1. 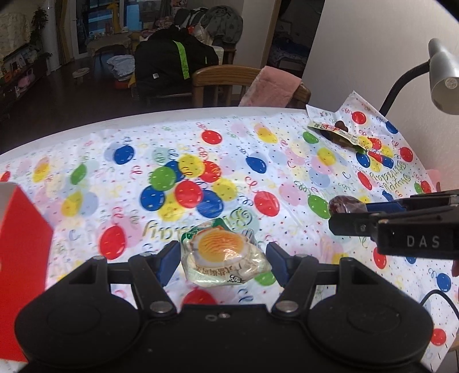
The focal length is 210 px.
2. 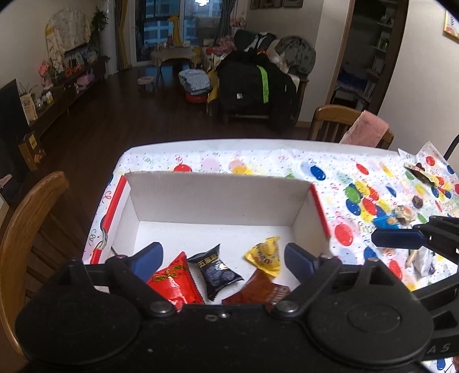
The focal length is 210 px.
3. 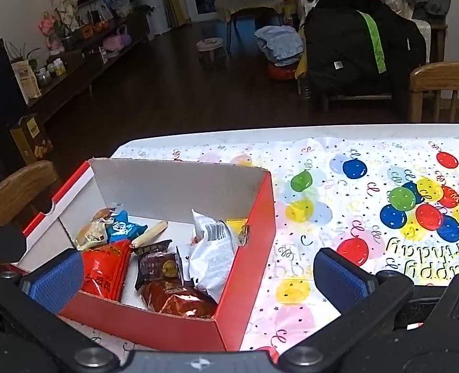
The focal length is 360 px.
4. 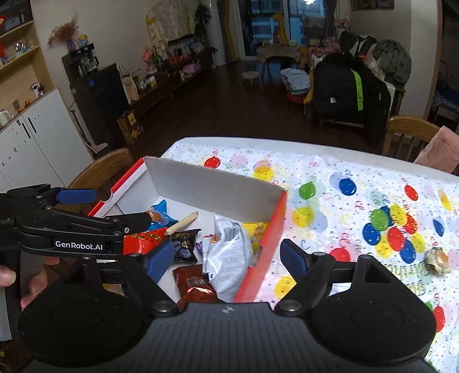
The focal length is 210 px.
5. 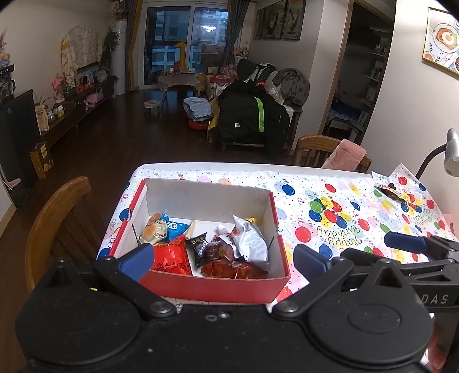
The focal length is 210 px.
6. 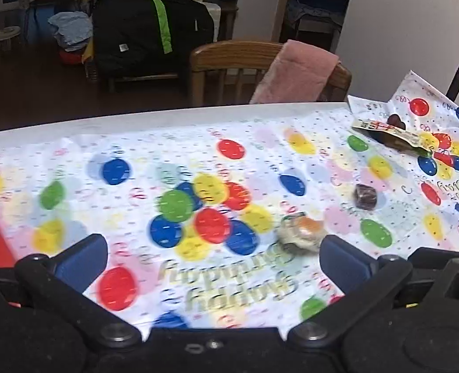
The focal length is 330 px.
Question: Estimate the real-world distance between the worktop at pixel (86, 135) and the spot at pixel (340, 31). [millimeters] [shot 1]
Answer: 1064

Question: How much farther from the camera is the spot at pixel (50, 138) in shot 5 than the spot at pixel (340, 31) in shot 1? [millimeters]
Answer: 1129

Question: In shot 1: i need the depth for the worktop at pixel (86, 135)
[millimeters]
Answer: 386

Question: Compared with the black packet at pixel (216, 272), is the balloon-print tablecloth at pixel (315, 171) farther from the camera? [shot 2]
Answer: yes

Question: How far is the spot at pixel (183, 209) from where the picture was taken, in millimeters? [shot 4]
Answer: 431

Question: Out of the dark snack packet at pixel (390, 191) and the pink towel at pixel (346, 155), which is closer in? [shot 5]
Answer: dark snack packet

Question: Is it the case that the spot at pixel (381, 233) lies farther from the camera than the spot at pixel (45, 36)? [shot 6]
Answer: no

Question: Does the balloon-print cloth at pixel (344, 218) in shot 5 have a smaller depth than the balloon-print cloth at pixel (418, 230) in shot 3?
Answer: no

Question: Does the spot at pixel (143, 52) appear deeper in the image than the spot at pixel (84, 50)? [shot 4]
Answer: yes

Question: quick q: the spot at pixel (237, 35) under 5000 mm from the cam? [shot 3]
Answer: yes

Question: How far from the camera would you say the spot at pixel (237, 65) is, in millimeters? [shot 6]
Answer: 827

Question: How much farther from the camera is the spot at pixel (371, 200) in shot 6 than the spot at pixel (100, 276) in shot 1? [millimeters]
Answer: 369

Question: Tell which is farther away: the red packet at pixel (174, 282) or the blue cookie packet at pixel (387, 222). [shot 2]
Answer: blue cookie packet

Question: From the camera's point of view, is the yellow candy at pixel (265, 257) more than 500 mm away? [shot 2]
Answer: no

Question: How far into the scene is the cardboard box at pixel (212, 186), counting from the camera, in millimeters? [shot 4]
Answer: 361

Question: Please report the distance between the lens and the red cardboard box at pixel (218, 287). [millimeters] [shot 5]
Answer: 301

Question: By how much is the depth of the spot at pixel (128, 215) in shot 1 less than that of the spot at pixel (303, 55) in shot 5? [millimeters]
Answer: 1632

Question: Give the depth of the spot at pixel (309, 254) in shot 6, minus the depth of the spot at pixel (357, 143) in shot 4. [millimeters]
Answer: -1233

